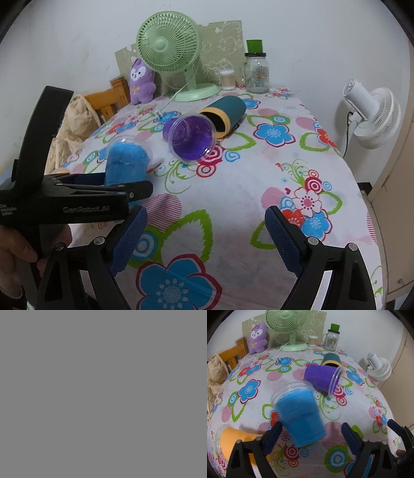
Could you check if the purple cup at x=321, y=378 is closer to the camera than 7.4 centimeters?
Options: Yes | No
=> No
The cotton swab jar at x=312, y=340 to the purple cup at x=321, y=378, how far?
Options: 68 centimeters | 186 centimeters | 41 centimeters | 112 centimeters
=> 41 centimeters
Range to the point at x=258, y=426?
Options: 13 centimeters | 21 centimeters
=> 13 centimeters
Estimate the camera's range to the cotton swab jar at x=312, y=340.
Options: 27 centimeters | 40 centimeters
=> 40 centimeters
